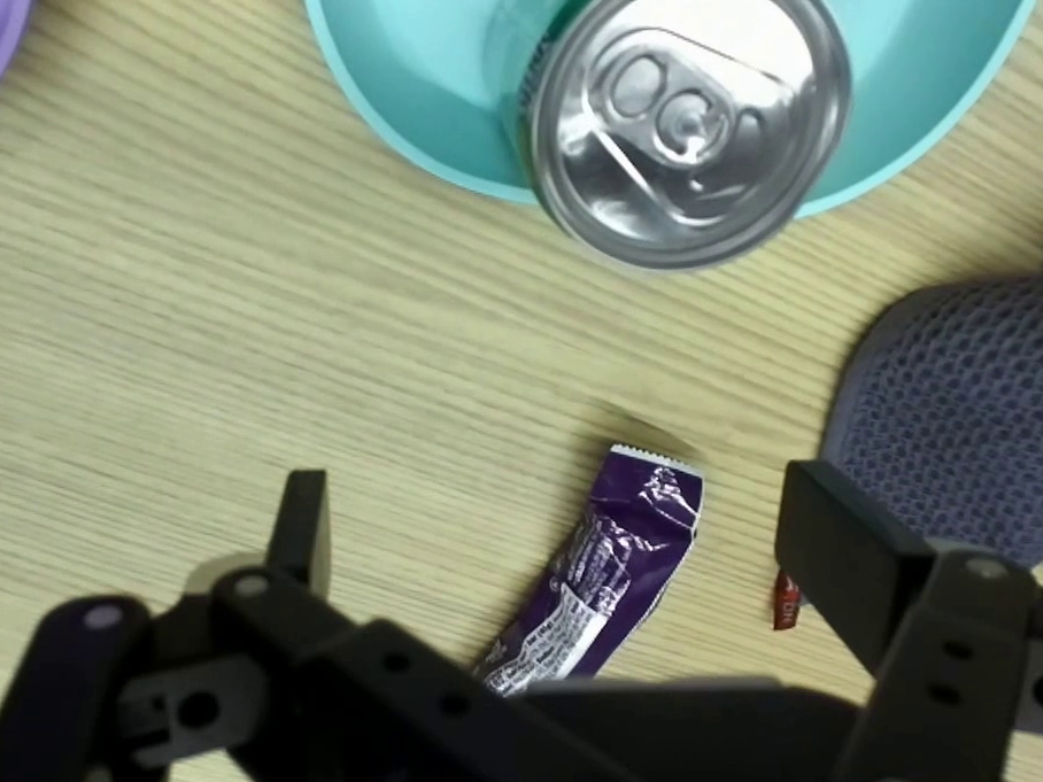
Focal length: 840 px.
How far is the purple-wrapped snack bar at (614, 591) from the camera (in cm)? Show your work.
Actual size ≈ 3.9 cm
Edges: (556, 555), (650, 614)
Size in the image = √((650 − 556)² + (614 − 555)²) = 111 px
Distance = focal length × actual size / size in the image = 840 × 3.9 / 111 = 29.5 cm
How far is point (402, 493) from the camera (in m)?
0.305
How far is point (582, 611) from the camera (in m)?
0.297
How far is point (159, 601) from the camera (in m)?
0.326
